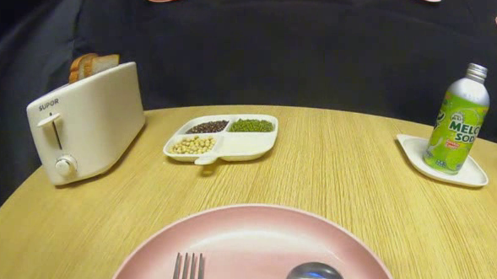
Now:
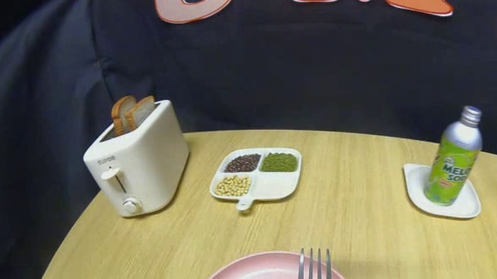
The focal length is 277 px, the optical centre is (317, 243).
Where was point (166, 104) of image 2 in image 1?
[130, 65]
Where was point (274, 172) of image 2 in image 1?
[245, 132]
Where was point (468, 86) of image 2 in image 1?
[453, 69]
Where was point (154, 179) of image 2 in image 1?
[99, 134]
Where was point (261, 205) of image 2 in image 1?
[227, 165]
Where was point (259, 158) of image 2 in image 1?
[227, 123]
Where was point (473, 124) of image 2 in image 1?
[481, 79]
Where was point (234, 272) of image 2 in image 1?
[185, 236]
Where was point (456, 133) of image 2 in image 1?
[463, 88]
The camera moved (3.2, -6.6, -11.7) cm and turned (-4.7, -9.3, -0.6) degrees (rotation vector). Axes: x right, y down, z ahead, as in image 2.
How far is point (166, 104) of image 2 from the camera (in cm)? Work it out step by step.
Match in image 1: (130, 65)
Lens distortion: too large to triangulate
Depth ≈ 40.1 cm
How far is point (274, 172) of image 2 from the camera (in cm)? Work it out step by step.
Match in image 1: (245, 132)
Lens distortion: too large to triangulate
Depth ≈ 47.2 cm
